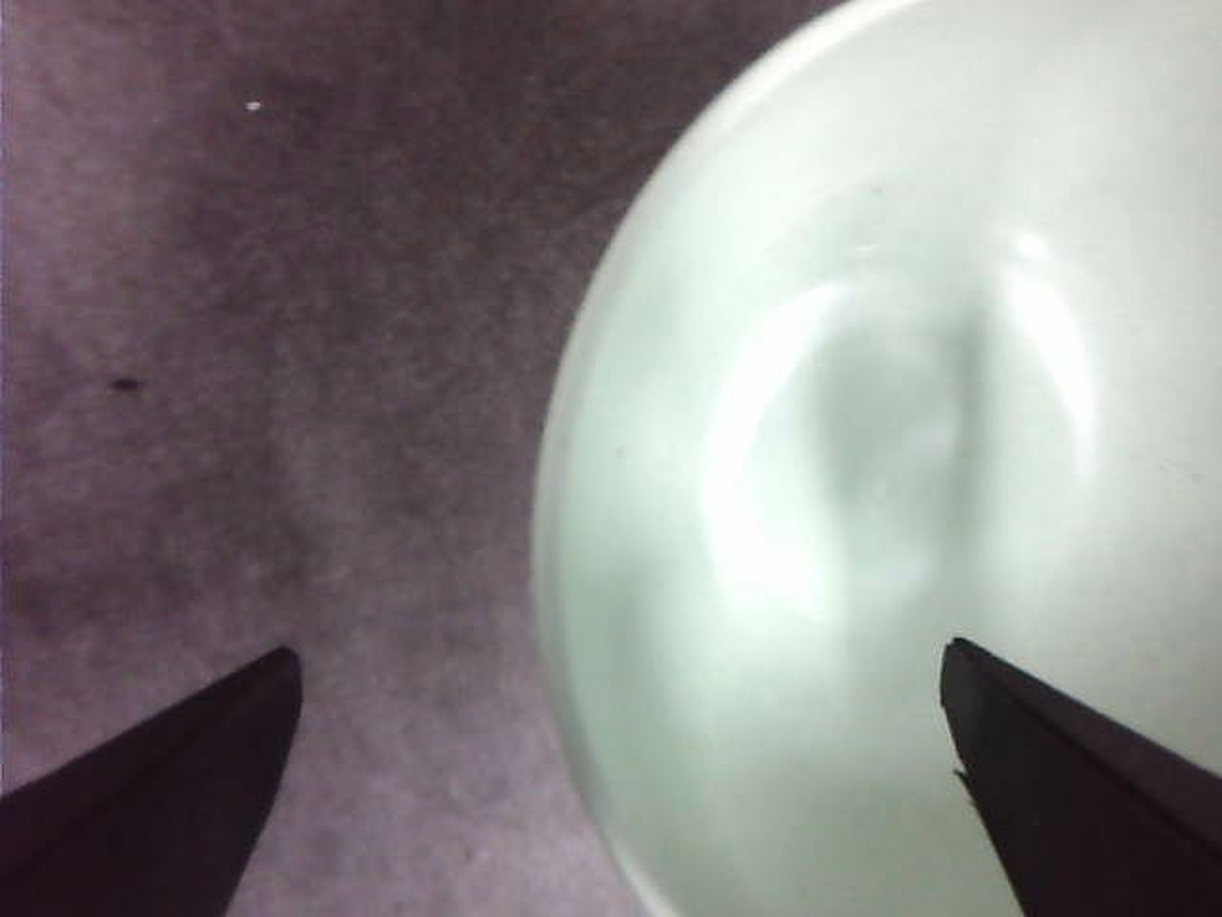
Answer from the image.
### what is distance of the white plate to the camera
The depth is 6.1 in.

